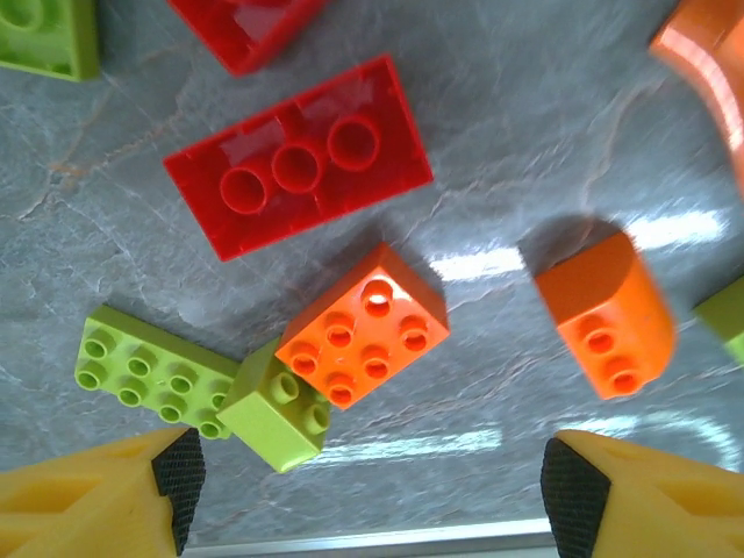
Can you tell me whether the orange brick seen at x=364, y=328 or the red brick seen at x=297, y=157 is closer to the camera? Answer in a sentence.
Of the red brick seen at x=297, y=157 and the orange brick seen at x=364, y=328, the one nearer the lens is the red brick.
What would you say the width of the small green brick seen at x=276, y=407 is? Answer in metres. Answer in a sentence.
The small green brick seen at x=276, y=407 is approximately 0.027 metres in width.
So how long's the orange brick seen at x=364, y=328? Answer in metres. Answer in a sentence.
Measured end to end, the orange brick seen at x=364, y=328 is approximately 0.051 metres.
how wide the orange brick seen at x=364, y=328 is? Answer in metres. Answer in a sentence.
In reality, the orange brick seen at x=364, y=328 is 0.034 metres wide.
